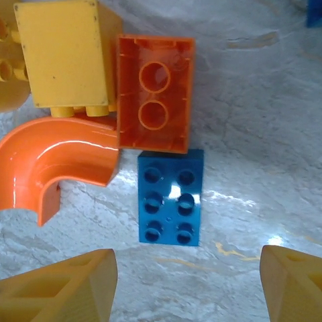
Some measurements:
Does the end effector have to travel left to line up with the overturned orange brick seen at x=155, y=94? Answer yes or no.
Yes
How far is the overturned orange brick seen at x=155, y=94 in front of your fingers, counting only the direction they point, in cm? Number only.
4.7
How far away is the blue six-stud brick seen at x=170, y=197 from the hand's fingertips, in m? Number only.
0.039
